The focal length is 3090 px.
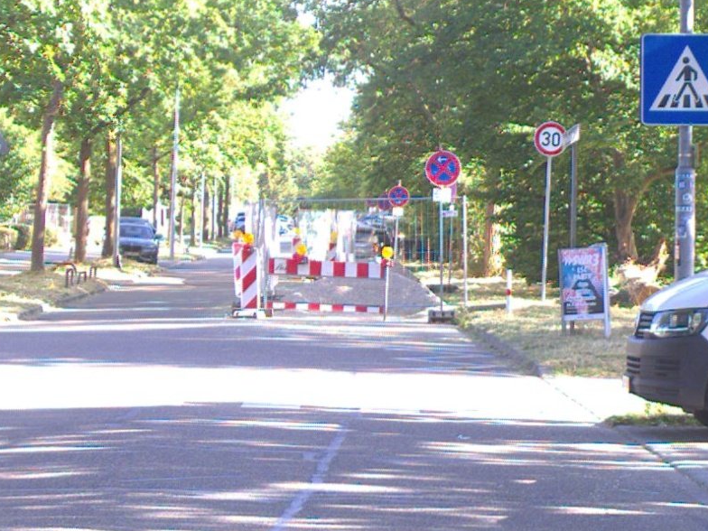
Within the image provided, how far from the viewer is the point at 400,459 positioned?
20205 millimetres

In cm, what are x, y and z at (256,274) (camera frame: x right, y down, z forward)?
(-184, 16, 5890)

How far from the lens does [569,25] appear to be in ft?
193

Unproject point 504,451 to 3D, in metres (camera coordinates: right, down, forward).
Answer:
(1.04, 1.27, 21.33)

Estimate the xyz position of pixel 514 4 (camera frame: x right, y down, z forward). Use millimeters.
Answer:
(3166, -5116, 61204)

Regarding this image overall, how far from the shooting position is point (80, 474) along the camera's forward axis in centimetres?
1836

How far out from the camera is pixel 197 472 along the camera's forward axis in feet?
61.0

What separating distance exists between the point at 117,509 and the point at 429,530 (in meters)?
1.66

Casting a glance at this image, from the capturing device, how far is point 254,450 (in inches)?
795

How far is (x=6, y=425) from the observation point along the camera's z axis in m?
23.3

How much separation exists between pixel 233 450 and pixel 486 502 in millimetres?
3298

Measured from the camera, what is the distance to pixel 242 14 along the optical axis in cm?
7537

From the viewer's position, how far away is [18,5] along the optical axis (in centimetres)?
5457

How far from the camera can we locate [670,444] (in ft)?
74.1
